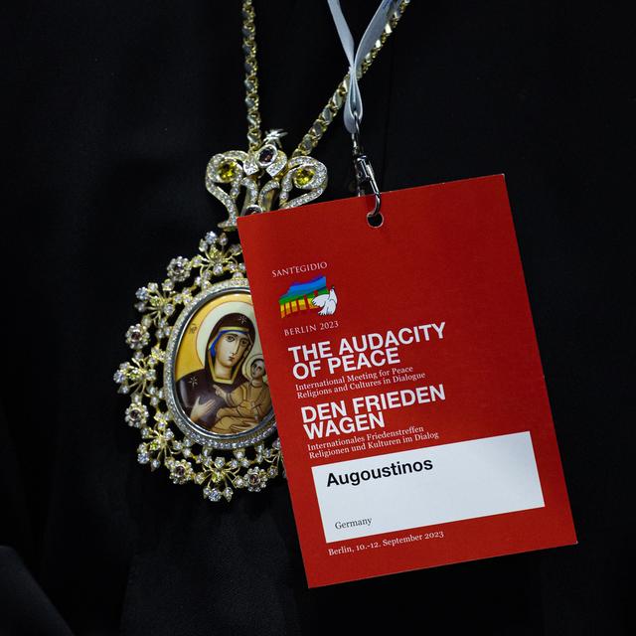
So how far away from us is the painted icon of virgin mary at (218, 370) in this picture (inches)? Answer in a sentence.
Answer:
Along the camera's viewing axis, the painted icon of virgin mary at (218, 370) is 17in out.
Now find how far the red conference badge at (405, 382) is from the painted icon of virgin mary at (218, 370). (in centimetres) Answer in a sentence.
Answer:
The painted icon of virgin mary at (218, 370) and the red conference badge at (405, 382) sit about 8cm from each other.
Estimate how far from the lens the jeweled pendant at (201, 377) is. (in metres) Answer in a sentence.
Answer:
Relative to the camera, the jeweled pendant at (201, 377) sits at a depth of 0.43m.
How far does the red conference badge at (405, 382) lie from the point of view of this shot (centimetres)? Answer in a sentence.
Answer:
Measured from the camera, the red conference badge at (405, 382) is 40cm away.
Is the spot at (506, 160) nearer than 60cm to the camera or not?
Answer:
Yes.
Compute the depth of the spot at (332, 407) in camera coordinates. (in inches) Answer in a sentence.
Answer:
The estimated depth of the spot at (332, 407) from the camera is 16in.
